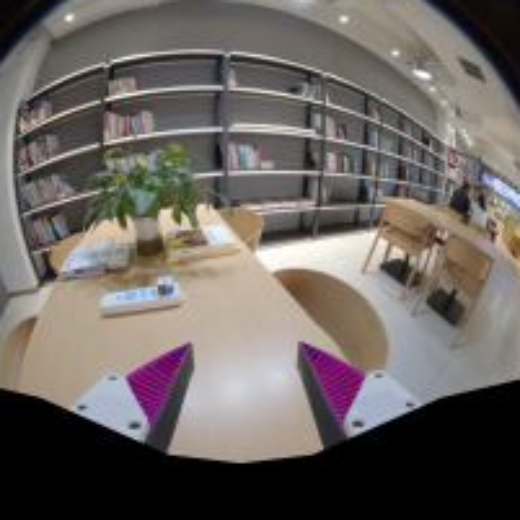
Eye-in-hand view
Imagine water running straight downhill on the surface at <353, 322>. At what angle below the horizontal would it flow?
69 deg
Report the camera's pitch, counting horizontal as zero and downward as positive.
30 deg
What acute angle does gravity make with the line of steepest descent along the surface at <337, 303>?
23 deg
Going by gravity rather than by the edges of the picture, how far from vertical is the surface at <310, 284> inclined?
23 deg
